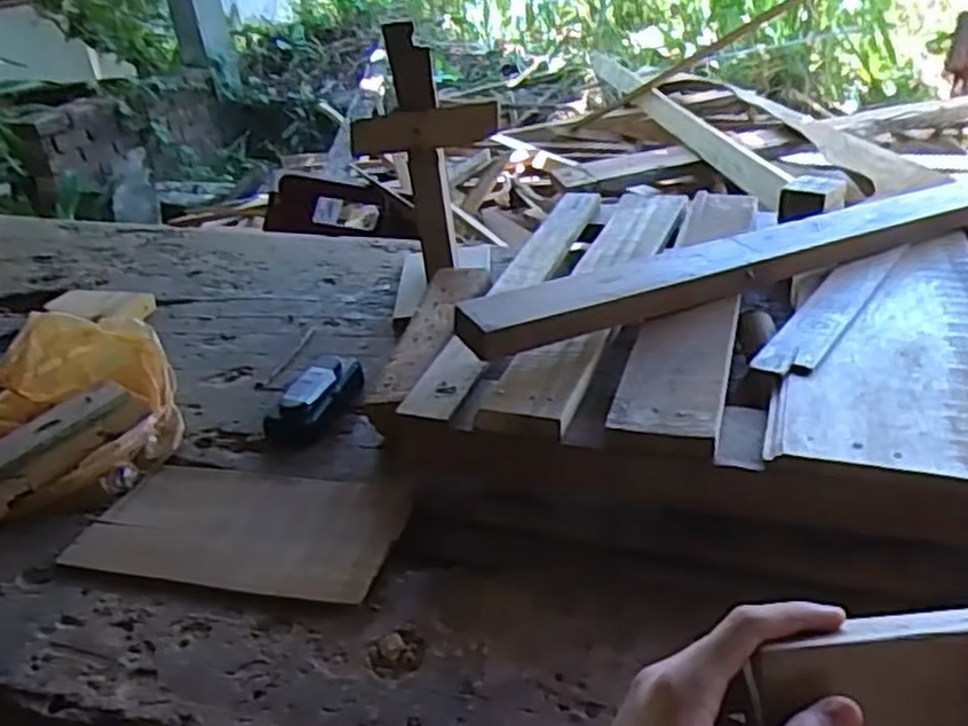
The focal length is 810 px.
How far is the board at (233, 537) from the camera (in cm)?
58.2
